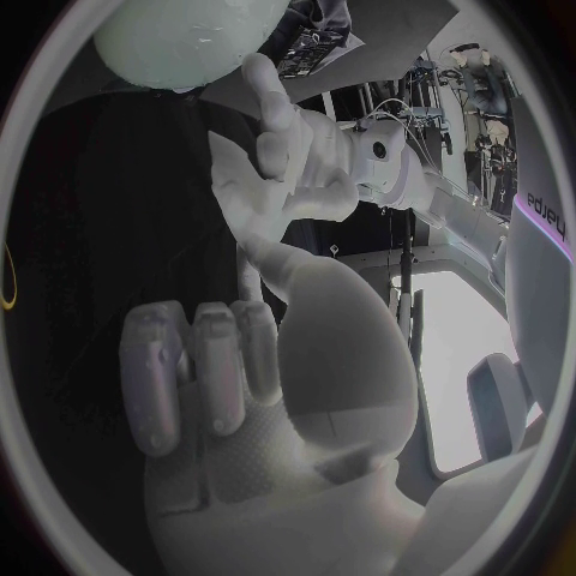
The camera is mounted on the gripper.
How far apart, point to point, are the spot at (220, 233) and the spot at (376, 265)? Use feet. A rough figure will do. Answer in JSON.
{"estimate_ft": 8}
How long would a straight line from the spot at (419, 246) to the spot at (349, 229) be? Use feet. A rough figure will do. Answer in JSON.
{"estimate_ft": 6}
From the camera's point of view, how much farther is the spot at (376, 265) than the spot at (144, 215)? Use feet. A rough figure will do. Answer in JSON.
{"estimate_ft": 7}
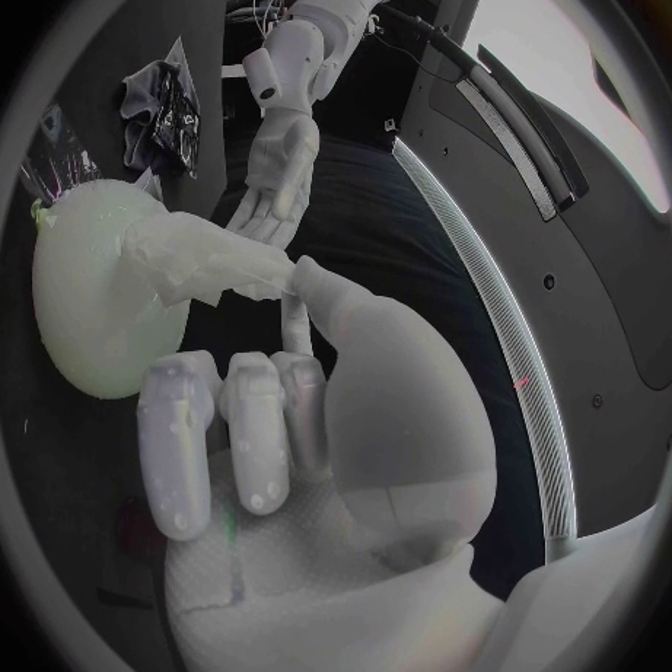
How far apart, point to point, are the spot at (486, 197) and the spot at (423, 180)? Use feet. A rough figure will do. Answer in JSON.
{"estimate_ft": 3}
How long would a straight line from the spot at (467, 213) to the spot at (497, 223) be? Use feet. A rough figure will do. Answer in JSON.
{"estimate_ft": 1}
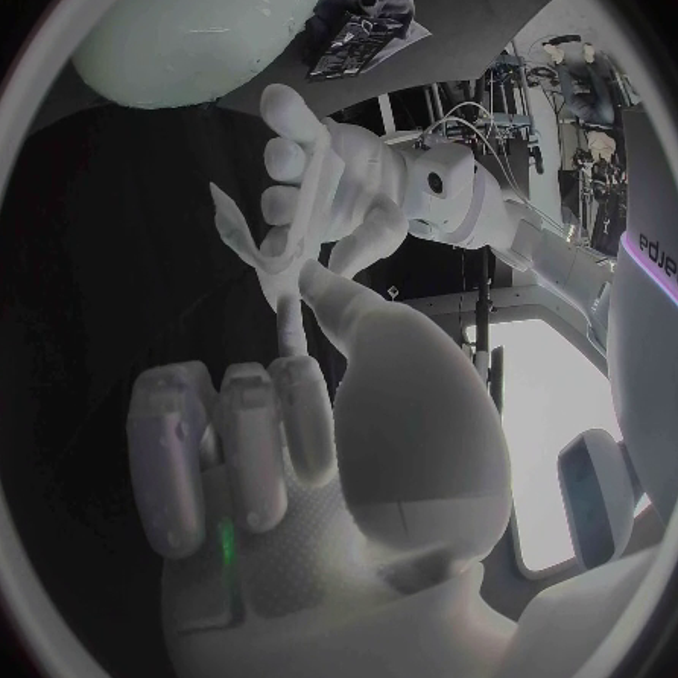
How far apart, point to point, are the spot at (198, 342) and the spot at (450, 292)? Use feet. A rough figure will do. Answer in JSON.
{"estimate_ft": 10}
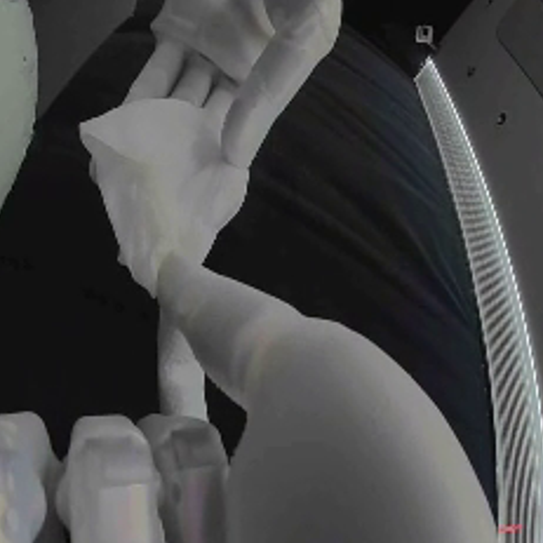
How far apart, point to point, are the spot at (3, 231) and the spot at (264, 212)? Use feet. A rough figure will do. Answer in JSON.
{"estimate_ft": 2}
